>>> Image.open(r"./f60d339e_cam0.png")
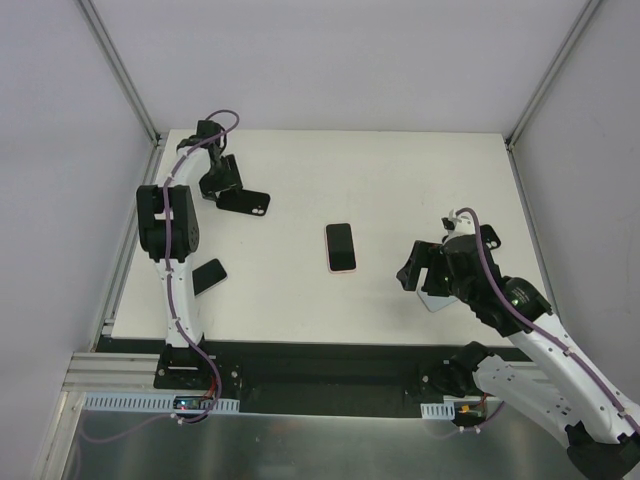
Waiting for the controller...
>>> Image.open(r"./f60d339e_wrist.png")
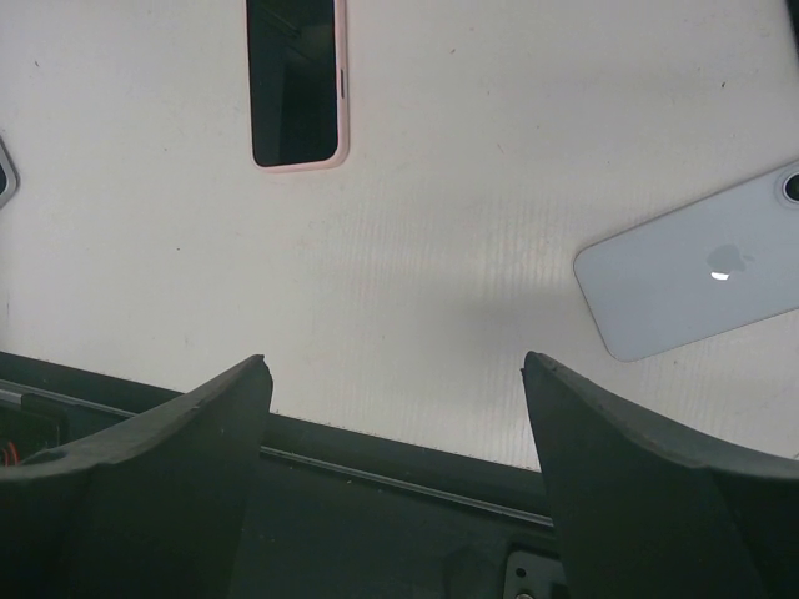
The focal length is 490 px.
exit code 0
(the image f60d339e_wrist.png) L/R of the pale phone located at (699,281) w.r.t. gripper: Right.
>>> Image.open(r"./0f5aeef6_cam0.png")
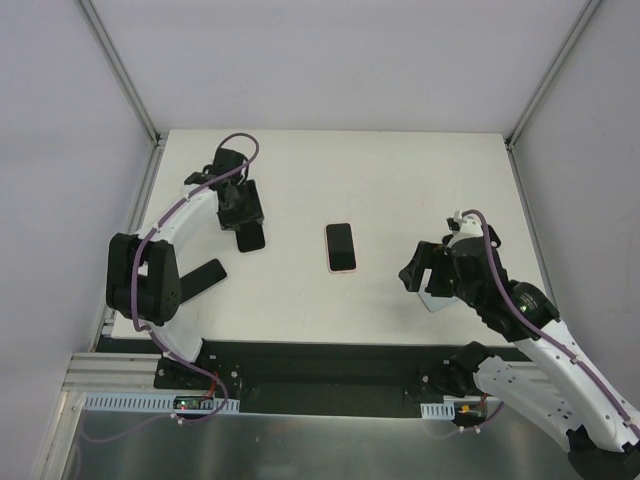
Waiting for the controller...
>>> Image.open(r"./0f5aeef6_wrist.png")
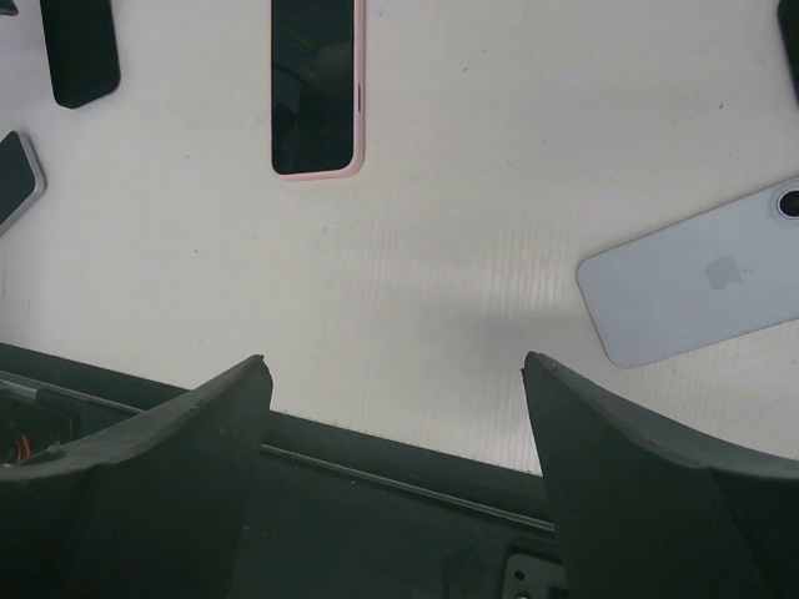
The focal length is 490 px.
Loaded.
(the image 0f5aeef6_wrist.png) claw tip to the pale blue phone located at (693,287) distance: 21.0 centimetres.
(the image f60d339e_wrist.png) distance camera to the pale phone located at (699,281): 26.3 centimetres.
